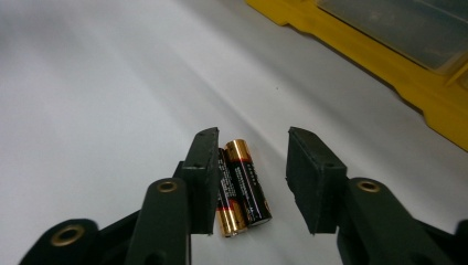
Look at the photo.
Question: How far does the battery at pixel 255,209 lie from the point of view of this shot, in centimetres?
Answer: 12.4 cm

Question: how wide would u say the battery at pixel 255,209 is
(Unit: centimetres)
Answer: 1.3 cm

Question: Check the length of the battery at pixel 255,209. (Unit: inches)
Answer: 1.9 in

